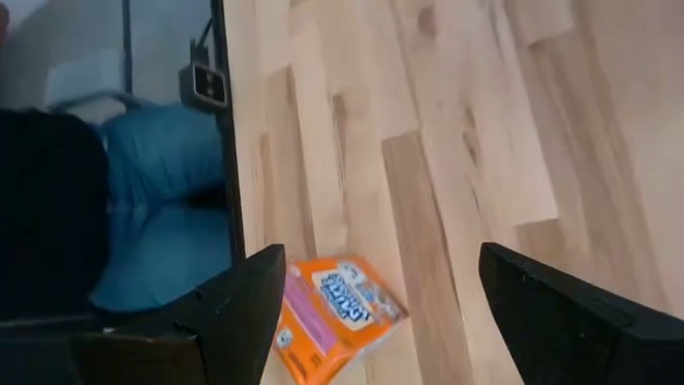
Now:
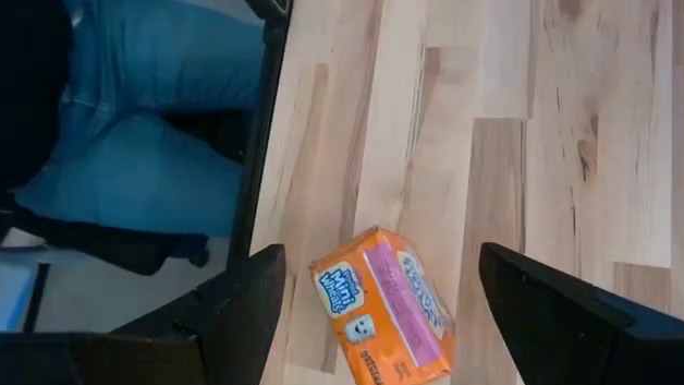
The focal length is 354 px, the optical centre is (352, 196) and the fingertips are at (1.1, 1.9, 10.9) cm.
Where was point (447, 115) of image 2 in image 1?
[360, 145]
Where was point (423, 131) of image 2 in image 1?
[346, 163]
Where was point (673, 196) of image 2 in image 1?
[545, 158]
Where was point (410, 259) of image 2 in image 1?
[355, 270]
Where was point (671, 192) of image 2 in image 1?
[542, 154]
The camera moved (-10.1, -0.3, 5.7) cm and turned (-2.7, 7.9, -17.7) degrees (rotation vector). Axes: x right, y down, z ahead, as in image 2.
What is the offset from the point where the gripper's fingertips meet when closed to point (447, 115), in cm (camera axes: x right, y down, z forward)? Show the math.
In image 1: (360, 145)
Lens distortion: small
Corrected for the turn = (360, 145) rotated by (2.7, -7.9, 17.7) degrees = (330, 125)
Disparity in x = 330 - 447 = -117 px
Pixels from centre = 330 - 352 = -22 px
Depth = (focal length * move right - pixels from centre * move ahead) / disparity = (354 * (-10.1) - (-22) * 5.7) / (-117) = (-3575.4 - (-125.4)) / (-117) = -3450 / (-117) = 29.5 cm
Right of the camera = (x - centre x) * depth / focal length = (447 - 352) * 29.5 / 354 = 7.9 cm
Down from the camera = (y - centre y) * depth / focal length = (115 - 196) * 29.5 / 354 = -6.8 cm
Offset = (right, down, depth) - fingertips = (7.9, -6.8, 29.5) - (1.1, 1.9, 10.9) = (6.8, -8.7, 18.6) cm
Between the fingers? no
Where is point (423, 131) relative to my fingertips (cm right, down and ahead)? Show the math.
In image 1: (346, 163)
Lens distortion: small
Corrected for the turn = (346, 163) rotated by (2.7, -7.9, 17.7) degrees = (310, 138)
Disparity in x = 310 - 423 = -113 px
Pixels from centre = 310 - 352 = -42 px
Depth = (focal length * move right - pixels from centre * move ahead) / disparity = (354 * (-10.1) - (-42) * 5.7) / (-113) = (-3575.4 - (-239.4)) / (-113) = -3336 / (-113) = 29.5 cm
Right of the camera = (x - centre x) * depth / focal length = (423 - 352) * 29.5 / 354 = 5.9 cm
Down from the camera = (y - centre y) * depth / focal length = (131 - 196) * 29.5 / 354 = -5.4 cm
Offset = (right, down, depth) - fingertips = (5.9, -5.4, 29.5) - (1.1, 1.9, 10.9) = (4.8, -7.3, 18.6) cm
Between the fingers? no
